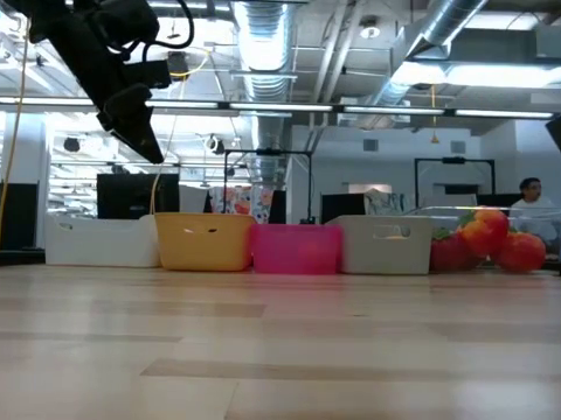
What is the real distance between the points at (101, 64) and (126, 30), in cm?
6.3
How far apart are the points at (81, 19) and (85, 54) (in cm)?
4.3
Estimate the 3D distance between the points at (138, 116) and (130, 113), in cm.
1.0
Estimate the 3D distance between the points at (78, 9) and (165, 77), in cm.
13.3
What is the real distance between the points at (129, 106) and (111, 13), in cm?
14.6
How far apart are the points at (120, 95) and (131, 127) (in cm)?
7.1
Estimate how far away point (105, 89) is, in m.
0.490
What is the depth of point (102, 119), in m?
0.565
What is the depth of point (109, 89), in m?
0.491
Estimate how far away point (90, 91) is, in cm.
49.3
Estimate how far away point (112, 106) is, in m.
0.437
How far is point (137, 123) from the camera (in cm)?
50.7
